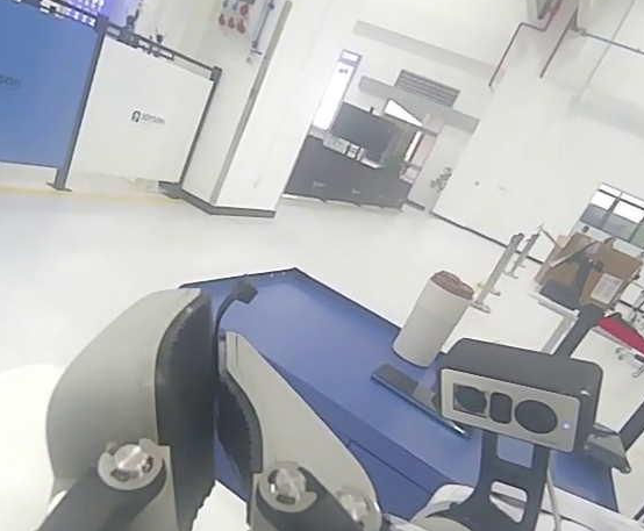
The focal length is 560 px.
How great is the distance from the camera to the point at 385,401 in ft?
2.536

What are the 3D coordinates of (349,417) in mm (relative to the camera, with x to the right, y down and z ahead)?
(35, 187, 687)

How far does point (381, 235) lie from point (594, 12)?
3614 mm

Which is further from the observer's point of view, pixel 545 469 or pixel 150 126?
pixel 150 126

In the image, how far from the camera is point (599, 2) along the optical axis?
23.094 ft

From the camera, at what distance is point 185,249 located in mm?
3667

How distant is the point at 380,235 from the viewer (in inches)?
234.82

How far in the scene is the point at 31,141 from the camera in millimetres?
3368

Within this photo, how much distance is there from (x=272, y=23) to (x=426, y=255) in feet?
8.550

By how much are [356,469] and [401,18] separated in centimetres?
724.1

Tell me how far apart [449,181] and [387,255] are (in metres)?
2.050

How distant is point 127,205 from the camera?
4.065m

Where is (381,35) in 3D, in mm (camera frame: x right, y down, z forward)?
(637, -2545, 6779)

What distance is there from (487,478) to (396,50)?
22.943 ft

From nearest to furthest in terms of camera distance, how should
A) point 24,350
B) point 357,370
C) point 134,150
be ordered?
point 357,370, point 24,350, point 134,150

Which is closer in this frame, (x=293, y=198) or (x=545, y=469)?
(x=545, y=469)

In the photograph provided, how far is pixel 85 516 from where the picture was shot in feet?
0.244

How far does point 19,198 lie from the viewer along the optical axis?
323.5 cm

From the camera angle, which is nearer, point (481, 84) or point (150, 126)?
point (150, 126)

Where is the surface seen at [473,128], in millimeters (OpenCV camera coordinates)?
(1703, -1544, 7022)

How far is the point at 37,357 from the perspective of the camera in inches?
71.87

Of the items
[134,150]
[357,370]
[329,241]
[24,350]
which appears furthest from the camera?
[329,241]

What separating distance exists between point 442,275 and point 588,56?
22.750 ft
